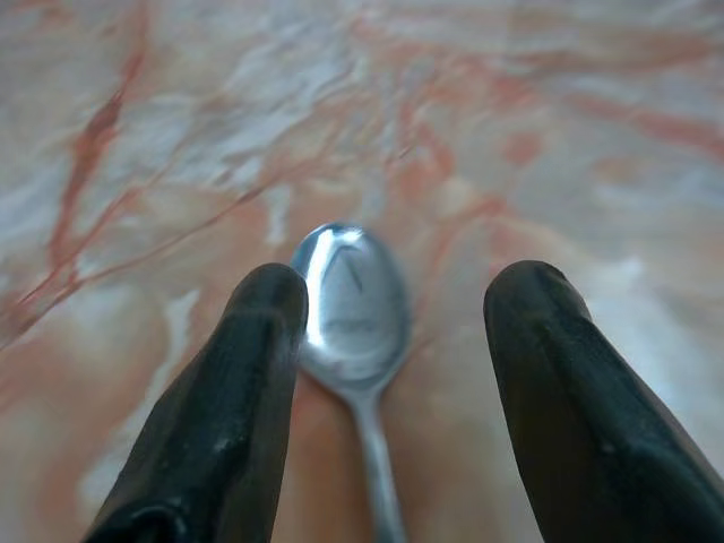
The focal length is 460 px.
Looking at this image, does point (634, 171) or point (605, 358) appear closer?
point (605, 358)

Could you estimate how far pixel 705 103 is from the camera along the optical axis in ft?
0.771

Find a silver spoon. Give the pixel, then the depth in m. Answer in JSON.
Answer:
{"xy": [352, 311], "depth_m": 0.143}

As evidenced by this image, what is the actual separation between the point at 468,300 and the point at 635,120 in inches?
5.78

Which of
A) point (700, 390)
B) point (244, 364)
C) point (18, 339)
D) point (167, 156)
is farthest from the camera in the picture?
point (167, 156)

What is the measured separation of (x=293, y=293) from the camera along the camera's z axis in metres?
0.095

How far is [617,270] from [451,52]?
18.8cm

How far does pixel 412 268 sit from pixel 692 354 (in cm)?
9.4

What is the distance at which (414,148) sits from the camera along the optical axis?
0.223 metres

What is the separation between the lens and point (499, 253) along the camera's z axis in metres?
0.175

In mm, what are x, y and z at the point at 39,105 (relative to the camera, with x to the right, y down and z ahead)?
(-199, -101, 278)

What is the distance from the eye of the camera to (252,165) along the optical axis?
0.222 metres

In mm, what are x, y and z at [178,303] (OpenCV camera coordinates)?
(-69, 12, 169)

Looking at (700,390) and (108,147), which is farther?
(108,147)

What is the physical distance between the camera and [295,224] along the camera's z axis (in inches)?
7.59

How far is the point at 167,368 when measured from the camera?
15.1 centimetres

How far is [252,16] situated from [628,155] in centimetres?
28.7

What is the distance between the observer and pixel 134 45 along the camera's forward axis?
328 mm
